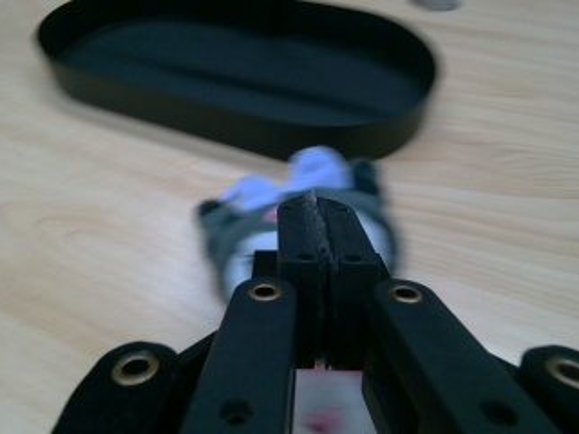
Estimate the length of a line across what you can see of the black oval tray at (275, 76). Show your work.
True span ≈ 26.3 cm
Opposite edges: (56, 79), (433, 79)
Span in pixels = 433 - 56 = 377 px
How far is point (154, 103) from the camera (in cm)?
24.9
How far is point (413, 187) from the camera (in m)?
0.229
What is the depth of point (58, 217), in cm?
21.8
